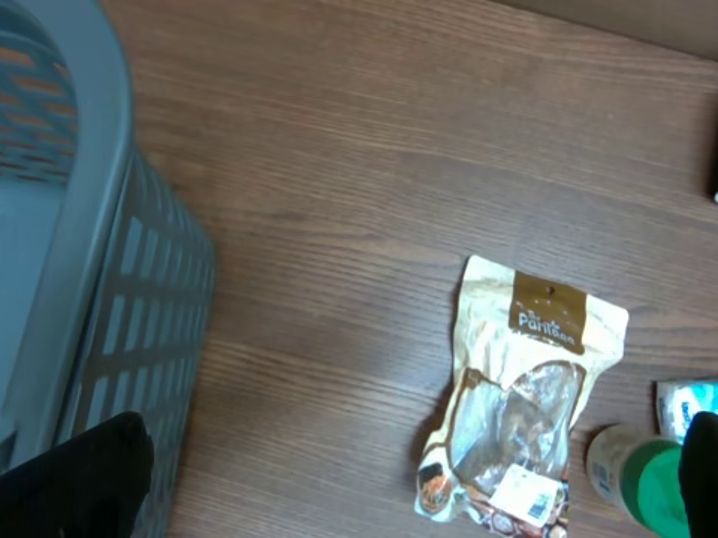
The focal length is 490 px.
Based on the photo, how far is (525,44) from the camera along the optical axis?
463 millimetres

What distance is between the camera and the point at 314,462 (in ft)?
1.369

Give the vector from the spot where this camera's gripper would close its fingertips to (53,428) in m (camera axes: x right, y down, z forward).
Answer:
(-0.101, 0.016, 0.062)

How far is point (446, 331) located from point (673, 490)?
0.205m

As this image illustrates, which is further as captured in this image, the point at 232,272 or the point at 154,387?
the point at 232,272

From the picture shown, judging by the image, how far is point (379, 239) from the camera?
1.446 feet

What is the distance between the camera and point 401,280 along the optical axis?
0.436 m

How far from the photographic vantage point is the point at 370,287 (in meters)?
0.435

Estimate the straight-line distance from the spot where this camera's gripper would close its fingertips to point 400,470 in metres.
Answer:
0.350

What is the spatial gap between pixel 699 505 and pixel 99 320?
0.701 ft

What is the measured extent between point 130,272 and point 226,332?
204 millimetres

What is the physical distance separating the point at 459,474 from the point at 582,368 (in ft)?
0.441

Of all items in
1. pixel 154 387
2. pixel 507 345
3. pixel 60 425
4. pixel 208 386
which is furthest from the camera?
pixel 208 386

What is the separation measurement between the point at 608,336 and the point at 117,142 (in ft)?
1.324

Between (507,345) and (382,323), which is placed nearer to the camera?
(507,345)

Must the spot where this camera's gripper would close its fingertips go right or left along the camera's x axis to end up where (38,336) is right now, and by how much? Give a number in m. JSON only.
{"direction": "left", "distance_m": 0.106}

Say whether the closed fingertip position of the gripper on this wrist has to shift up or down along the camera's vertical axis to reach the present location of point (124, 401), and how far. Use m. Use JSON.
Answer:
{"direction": "down", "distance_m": 0.034}

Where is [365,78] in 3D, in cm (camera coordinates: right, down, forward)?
(0.7, -18.1, 46.1)

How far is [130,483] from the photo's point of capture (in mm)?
90

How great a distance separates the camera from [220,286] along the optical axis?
438mm

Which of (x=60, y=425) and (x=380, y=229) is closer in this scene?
(x=60, y=425)

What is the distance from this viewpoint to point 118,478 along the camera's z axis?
8.6 centimetres

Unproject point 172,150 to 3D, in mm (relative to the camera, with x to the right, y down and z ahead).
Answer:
(-169, -109, 455)

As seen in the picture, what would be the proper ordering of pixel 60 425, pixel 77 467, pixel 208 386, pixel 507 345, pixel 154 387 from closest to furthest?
pixel 77 467
pixel 60 425
pixel 154 387
pixel 507 345
pixel 208 386

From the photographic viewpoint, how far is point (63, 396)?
0.524 ft

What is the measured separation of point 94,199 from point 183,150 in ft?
1.034

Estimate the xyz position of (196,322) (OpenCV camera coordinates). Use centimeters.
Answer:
(-12.5, 4.1, 38.4)
